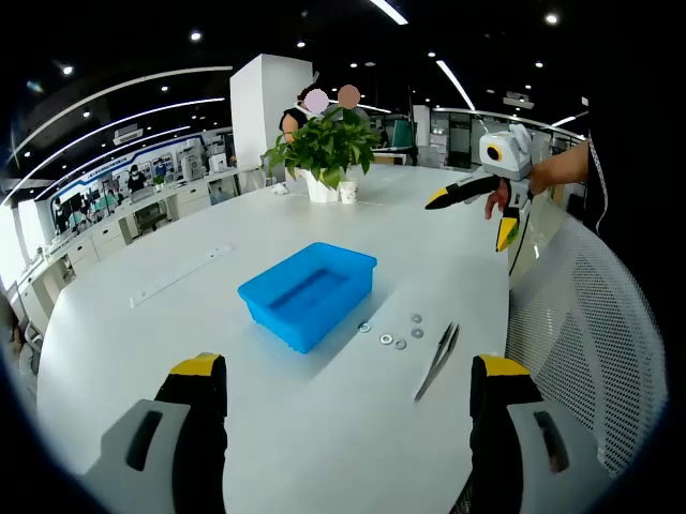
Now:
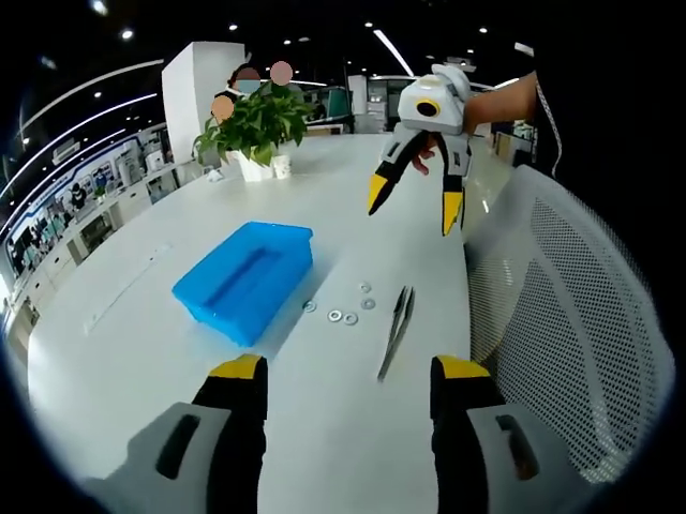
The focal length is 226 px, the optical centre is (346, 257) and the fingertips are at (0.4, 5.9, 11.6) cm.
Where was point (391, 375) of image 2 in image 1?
[427, 398]
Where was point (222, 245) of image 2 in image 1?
[290, 259]
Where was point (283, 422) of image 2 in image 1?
[325, 429]
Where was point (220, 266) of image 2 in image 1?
[286, 276]
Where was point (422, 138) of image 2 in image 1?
[491, 182]
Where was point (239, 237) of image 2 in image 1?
[307, 254]
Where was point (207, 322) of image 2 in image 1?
[265, 324]
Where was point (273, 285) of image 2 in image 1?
[337, 303]
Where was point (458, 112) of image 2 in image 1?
[518, 160]
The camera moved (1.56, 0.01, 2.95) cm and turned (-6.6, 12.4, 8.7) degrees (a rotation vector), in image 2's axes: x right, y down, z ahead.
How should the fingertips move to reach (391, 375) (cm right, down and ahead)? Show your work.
In image 1: (427, 398)
Lens distortion: too large to triangulate
Depth by eye ≈ 18.1 cm
Right of the camera ≈ 4.0 cm
Down from the camera ≈ 10.7 cm
From the fingertips = (right, down, depth) - fingertips = (4.0, 10.7, 18.1) - (0.4, 5.9, 11.6) = (3.6, 4.8, 6.5) cm
Would closing now pinch that exact spot? no
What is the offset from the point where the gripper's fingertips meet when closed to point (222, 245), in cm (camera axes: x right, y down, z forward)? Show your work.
In image 1: (290, 259)
Lens distortion: too large to triangulate
Depth by eye ≈ 28.0 cm
Right of the camera ≈ -17.3 cm
Down from the camera ≈ -1.6 cm
From the fingertips = (right, down, depth) - fingertips = (-17.3, -1.6, 28.0) - (0.4, 5.9, 11.6) = (-17.7, -7.5, 16.4) cm
Would closing now pinch that exact spot? no
